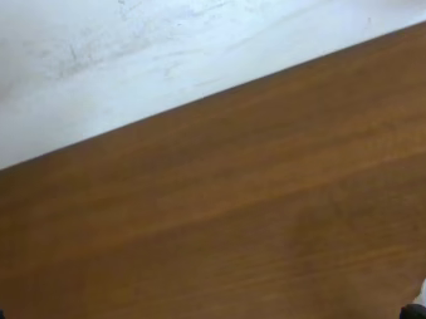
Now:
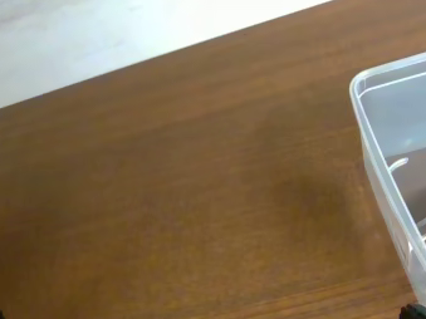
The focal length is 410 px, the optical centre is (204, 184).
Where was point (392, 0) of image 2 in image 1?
[423, 56]
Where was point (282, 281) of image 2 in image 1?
out of view
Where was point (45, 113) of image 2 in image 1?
[33, 194]
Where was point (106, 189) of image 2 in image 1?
[132, 311]
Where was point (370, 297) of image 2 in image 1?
out of view
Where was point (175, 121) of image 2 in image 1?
[192, 220]
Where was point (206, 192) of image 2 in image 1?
out of view
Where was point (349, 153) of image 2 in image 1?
[394, 283]
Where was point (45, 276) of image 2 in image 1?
out of view
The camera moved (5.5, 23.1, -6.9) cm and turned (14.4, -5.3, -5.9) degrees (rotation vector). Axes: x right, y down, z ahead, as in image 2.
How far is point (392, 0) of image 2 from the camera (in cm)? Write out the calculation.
Match in image 1: (423, 56)
Lens distortion: small
Without the rotation = (423, 56) rotated by (-14.4, 5.3, 5.9) degrees = (472, 184)
Disparity in y = 184 - 0 = 184 px
Pixels from centre = 184 - 184 = 0 px
Depth = (focal length * move down - pixels from centre * move ahead) / disparity = (410 * 23.1 - 0 * (-6.9)) / 184 = (9471 - 0) / 184 = 9471 / 184 = 51.5 cm
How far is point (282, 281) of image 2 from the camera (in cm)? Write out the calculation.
Match in image 1: out of view, so can't triangulate
Depth by eye ≈ 33.9 cm
